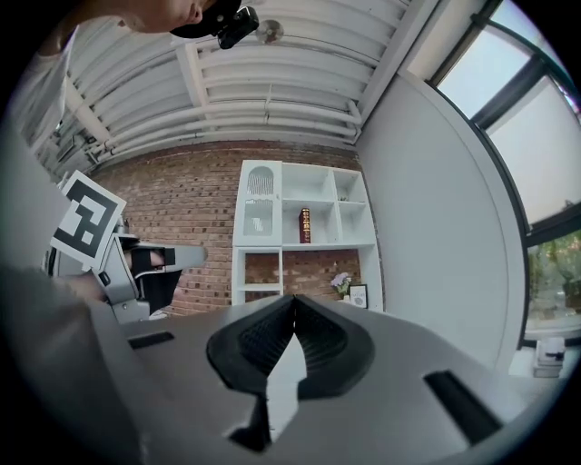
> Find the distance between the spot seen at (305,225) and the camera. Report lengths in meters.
roughly 0.954 m
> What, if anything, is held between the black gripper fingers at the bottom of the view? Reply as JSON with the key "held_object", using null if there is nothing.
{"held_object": null}
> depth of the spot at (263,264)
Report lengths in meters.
roughly 1.068 m
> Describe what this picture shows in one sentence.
A wide-angle gripper view shows a white shelving unit against a brick wall, with a large window on the right and a second device bearing a black-and-white square marker on the left.
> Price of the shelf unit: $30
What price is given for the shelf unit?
$30
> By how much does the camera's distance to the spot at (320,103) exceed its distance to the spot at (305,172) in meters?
roughly 0.184 m
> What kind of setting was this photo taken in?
An indoor room
